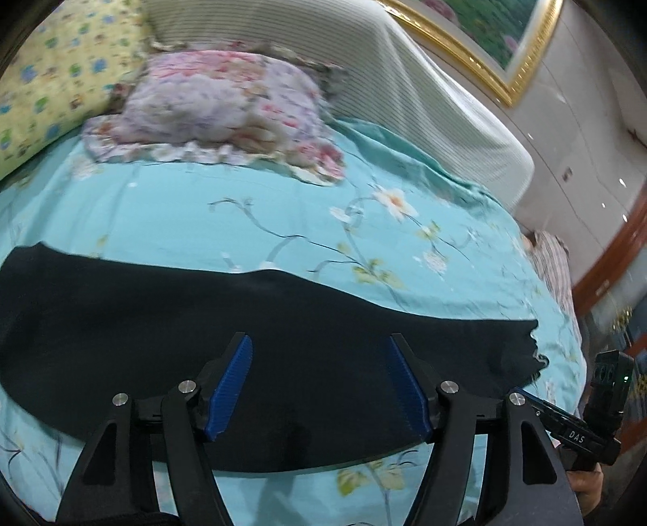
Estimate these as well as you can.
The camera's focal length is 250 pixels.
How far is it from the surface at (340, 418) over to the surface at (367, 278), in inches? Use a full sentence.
Measured in 3D, the distance from the surface at (340, 418) to the surface at (367, 278) is 6.7 inches.
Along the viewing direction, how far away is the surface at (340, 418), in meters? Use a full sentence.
From where the picture was taken, the surface at (340, 418) is about 0.176 meters away.
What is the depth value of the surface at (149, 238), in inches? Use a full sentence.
The camera sees the surface at (149, 238) at a depth of 8.5 inches.
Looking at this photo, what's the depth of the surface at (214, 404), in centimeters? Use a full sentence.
From where the picture was taken, the surface at (214, 404) is about 6.8 centimeters away.
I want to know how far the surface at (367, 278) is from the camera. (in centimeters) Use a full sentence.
In this image, the depth of the surface at (367, 278) is roughly 30.1 centimeters.
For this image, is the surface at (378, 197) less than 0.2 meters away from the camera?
no
